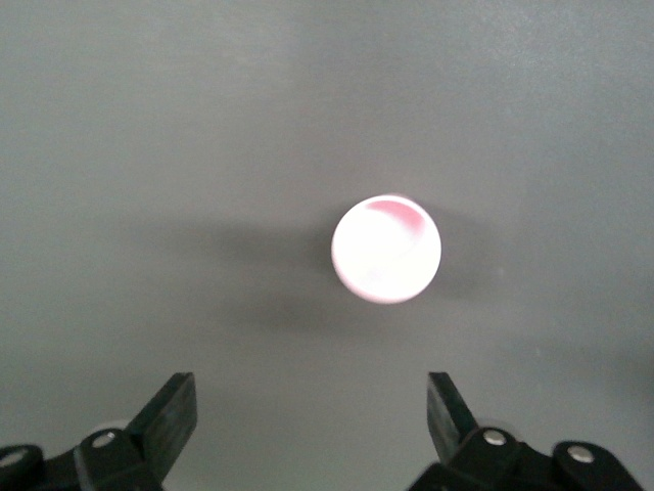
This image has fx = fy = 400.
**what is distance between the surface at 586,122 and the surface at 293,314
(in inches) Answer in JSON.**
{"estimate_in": 11.9}

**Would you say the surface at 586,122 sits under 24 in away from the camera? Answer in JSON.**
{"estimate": true}

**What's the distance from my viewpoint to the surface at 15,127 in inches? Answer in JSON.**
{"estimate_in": 15.6}

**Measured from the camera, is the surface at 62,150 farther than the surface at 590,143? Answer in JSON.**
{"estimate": true}

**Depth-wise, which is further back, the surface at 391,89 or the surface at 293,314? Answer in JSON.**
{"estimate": "surface at 293,314"}

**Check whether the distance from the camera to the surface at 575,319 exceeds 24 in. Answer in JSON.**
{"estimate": false}

